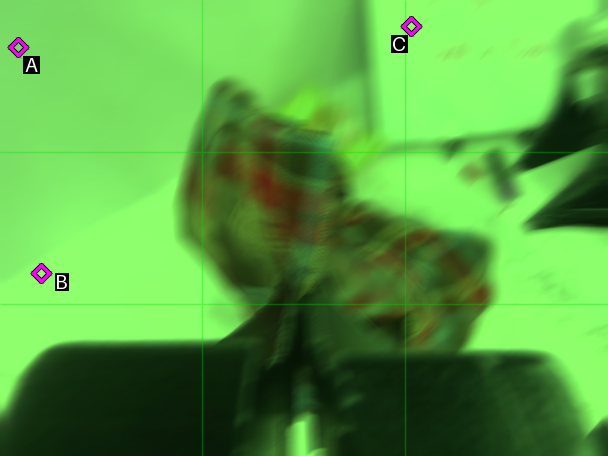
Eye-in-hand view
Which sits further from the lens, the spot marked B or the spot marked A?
the spot marked B
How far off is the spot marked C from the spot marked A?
approximately 56.0 cm
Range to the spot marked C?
approximately 63.1 cm
